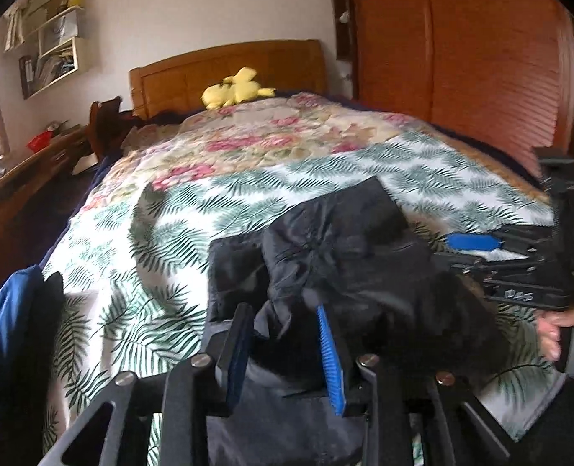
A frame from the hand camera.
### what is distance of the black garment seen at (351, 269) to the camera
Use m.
roughly 0.242 meters

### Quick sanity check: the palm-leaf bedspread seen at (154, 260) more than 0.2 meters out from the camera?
yes

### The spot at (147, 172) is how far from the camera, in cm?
roughly 81.6 centimeters

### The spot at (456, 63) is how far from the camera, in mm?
roughly 728 millimeters

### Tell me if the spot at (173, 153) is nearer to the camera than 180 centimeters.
yes

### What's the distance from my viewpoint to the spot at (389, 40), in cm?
roughly 106.7 centimeters

